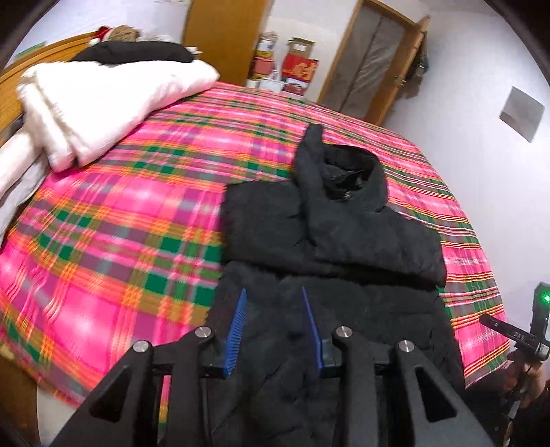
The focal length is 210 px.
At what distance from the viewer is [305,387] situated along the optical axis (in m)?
0.204

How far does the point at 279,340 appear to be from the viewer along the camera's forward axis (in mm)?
233

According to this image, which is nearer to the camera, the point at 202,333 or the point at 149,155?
the point at 202,333

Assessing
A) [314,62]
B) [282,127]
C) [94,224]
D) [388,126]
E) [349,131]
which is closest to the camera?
[94,224]

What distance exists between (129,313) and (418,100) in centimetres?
283.7

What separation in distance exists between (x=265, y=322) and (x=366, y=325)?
15.4 cm

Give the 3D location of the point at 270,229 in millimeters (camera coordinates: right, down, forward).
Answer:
(-2, -11, 336)

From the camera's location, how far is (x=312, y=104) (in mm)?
1076

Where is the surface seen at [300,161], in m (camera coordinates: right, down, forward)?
(0.068, -0.173, 0.471)

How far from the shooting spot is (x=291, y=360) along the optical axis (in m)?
0.222

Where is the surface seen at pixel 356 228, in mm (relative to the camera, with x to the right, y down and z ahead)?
(146, -12, 345)

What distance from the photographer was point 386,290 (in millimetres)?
321

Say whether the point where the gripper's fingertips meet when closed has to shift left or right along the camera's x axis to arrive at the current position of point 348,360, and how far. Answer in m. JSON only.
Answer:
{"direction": "right", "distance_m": 0.027}

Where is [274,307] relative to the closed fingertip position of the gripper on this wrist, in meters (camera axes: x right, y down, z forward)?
(0.004, 0.055, 0.127)

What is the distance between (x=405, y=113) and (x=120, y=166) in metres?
2.802

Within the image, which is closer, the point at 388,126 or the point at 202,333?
the point at 202,333

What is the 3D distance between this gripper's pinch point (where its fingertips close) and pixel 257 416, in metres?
0.166

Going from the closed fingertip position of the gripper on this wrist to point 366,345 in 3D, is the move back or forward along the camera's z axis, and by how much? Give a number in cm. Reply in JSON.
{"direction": "back", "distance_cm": 6.4}

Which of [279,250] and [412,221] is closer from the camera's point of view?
[279,250]

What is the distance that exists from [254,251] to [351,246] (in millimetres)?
149

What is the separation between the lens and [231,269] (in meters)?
0.277

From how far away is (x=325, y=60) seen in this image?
1.866 metres

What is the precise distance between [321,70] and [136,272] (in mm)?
2844

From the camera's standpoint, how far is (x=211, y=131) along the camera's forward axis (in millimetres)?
575

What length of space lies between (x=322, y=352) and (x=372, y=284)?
30.4 centimetres

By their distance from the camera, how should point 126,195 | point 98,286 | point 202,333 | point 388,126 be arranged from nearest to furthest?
point 202,333 < point 98,286 < point 126,195 < point 388,126

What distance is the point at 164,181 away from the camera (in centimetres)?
39.9
